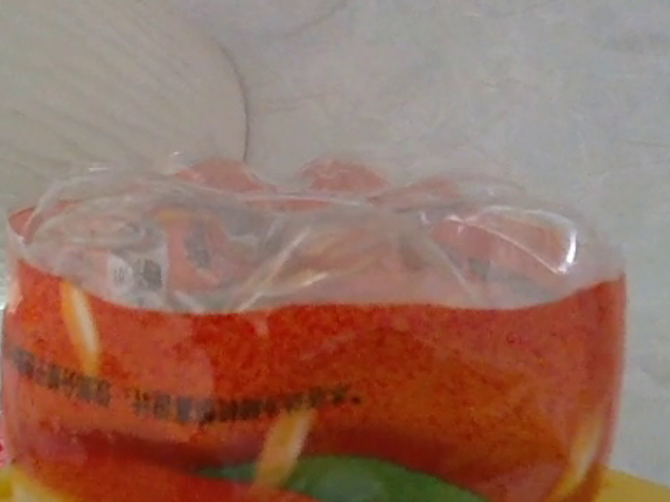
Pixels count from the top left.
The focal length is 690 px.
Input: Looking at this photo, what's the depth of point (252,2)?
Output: 18.0 inches or so.
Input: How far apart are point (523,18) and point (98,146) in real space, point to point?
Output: approx 8.9 inches
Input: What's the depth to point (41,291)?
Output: About 2.4 inches from the camera.
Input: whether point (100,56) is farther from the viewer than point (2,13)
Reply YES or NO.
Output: YES.
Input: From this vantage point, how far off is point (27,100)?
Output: Approximately 11.0 inches.
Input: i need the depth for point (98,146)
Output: 12.6 inches.
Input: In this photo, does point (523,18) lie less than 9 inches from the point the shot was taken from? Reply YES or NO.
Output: NO.
